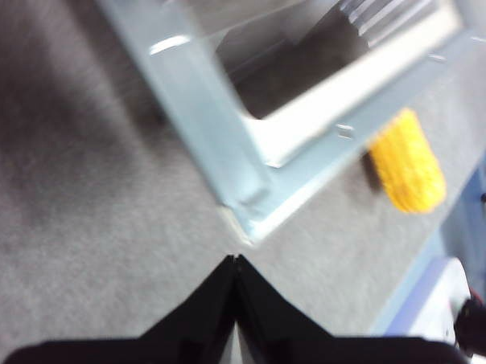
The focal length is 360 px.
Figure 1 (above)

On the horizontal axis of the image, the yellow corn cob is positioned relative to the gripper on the right.
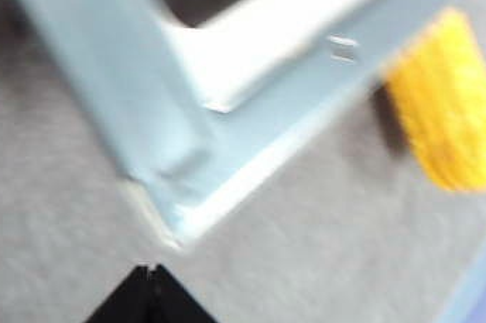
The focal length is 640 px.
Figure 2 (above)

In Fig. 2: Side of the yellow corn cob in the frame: right.
